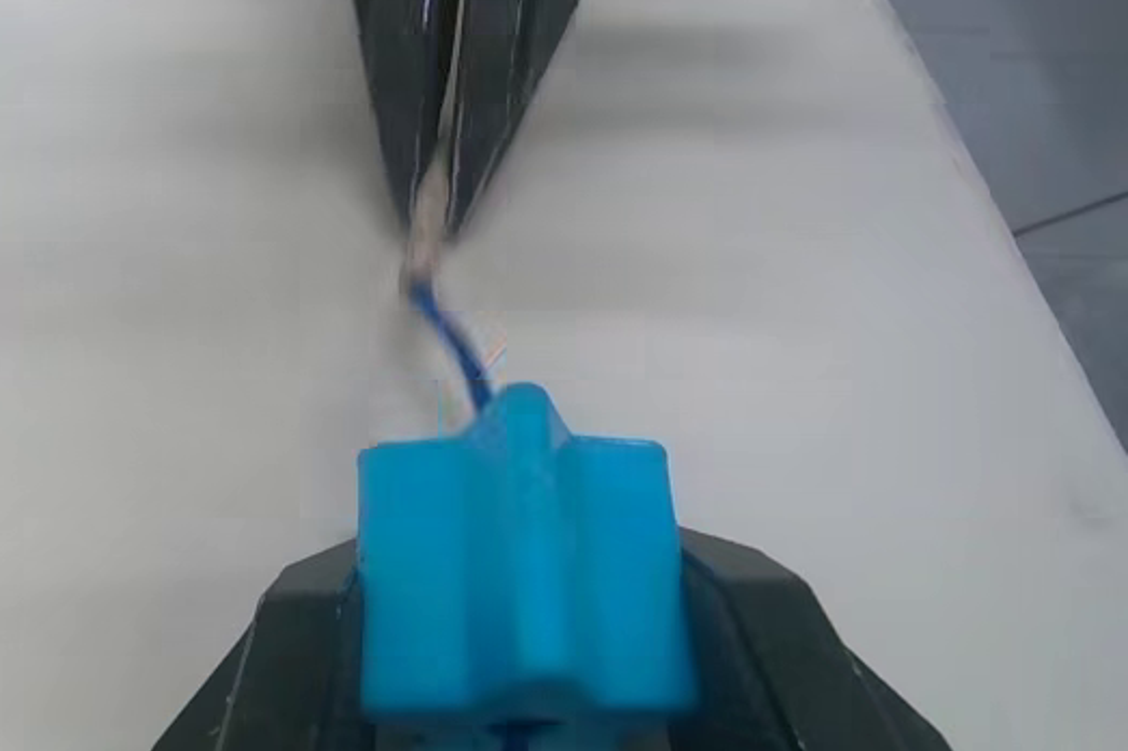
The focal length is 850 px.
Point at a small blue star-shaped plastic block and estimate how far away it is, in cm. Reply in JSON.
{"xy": [520, 553], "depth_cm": 7.6}
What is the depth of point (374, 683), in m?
0.074
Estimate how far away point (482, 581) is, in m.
0.078
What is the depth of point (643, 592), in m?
0.079
